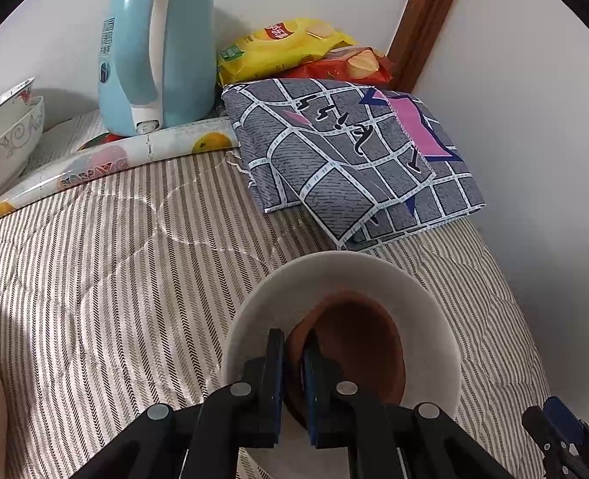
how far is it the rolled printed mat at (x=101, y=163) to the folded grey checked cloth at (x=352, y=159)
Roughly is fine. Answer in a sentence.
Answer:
That's roughly 23 cm.
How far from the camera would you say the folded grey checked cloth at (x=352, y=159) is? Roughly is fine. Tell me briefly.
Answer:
Looks like 22 cm.
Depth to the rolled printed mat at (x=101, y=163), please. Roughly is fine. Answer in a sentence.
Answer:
The camera is 19 cm from the rolled printed mat at (x=101, y=163).
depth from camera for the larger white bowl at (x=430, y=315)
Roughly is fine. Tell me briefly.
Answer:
About 13 cm from the camera.
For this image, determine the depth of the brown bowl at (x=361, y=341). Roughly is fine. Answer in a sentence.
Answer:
The depth is 13 cm.
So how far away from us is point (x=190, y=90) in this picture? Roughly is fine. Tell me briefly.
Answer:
Depth: 23 cm.
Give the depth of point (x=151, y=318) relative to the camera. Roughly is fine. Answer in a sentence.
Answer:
Its depth is about 15 cm.
